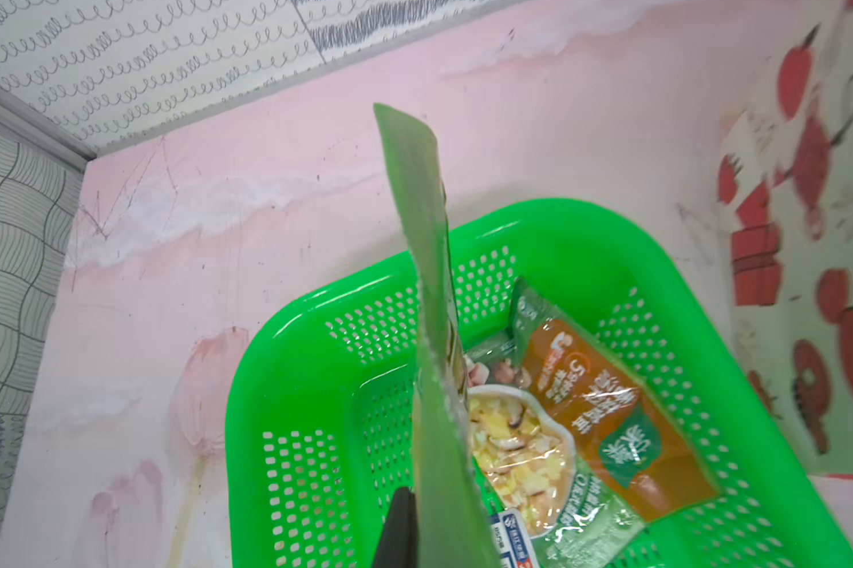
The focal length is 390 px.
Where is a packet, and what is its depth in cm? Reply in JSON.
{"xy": [588, 390], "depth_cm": 23.3}
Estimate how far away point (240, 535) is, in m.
0.206
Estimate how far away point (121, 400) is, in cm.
38.4
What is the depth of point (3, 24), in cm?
40.9
